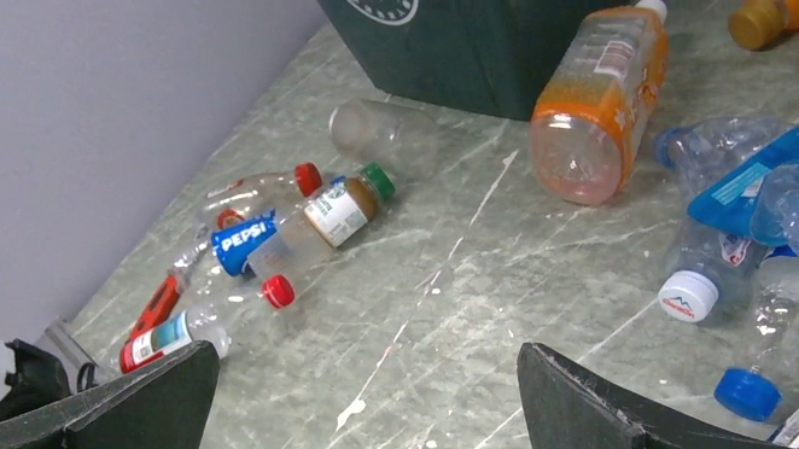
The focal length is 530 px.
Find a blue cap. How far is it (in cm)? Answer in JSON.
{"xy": [748, 395], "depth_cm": 29.9}
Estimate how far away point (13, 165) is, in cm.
65.7
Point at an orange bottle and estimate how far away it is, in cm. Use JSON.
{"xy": [759, 33], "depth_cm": 45.1}
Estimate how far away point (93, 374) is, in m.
0.600
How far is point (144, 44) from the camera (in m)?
0.728
